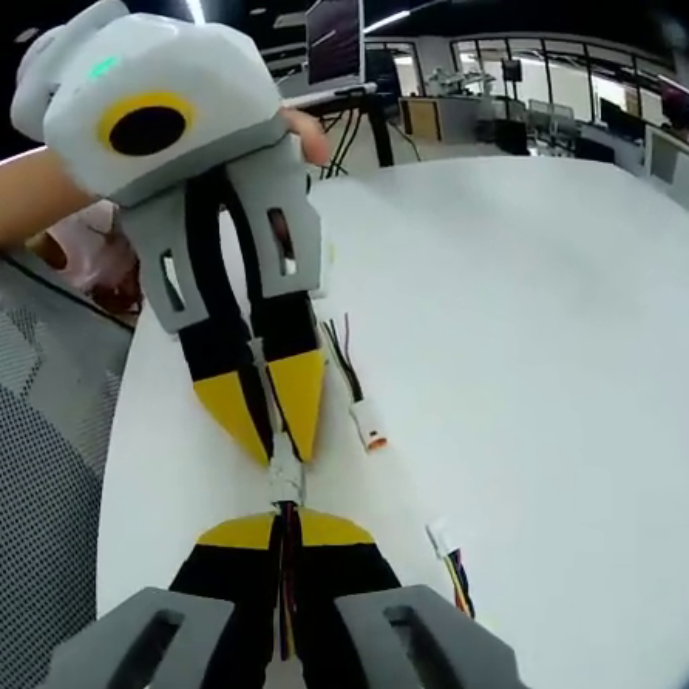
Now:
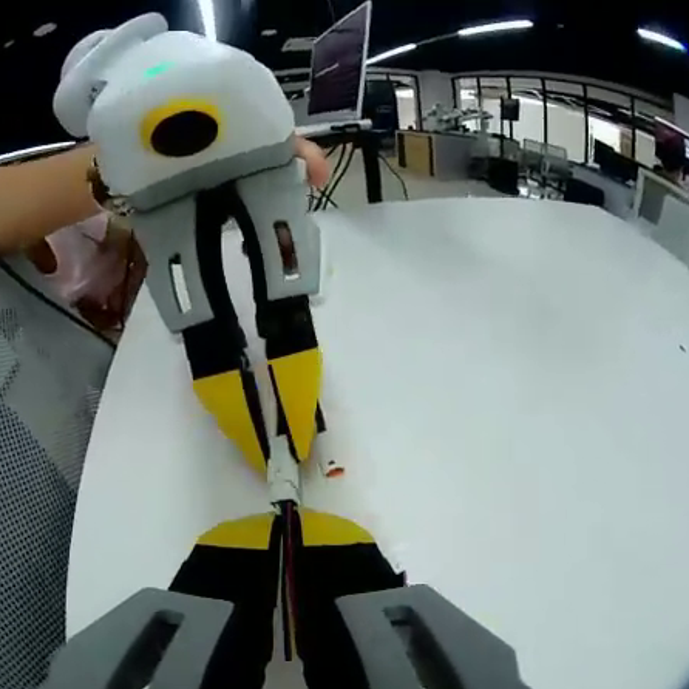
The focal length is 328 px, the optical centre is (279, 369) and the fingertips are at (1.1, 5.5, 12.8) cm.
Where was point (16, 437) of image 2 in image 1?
[38, 432]
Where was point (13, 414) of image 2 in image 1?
[33, 409]
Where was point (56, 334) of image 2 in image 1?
[72, 325]
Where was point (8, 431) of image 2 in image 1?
[30, 427]
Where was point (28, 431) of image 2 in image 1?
[51, 425]
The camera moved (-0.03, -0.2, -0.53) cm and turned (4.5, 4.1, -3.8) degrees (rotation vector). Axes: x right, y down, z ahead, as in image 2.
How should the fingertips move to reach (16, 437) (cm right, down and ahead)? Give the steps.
Same point in image 1: (38, 432)
Lens distortion: too large to triangulate
Estimated depth ≈ 18.5 cm
Right of the camera ≈ -20.0 cm
Down from the camera ≈ 5.2 cm
From the fingertips = (right, down, depth) - fingertips = (-20.0, 5.2, 18.5) - (1.1, 5.5, 12.8) = (-21.1, -0.3, 5.7) cm
Between the fingers? no
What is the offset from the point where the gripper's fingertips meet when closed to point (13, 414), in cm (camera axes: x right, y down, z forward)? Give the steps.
Same point in image 1: (33, 409)
Lens distortion: too large to triangulate
Estimated depth ≈ 19.0 cm
Right of the camera ≈ -20.7 cm
Down from the camera ≈ 3.5 cm
From the fingertips = (right, down, depth) - fingertips = (-20.7, 3.5, 19.0) - (1.1, 5.5, 12.8) = (-21.8, -2.0, 6.2) cm
Between the fingers? no
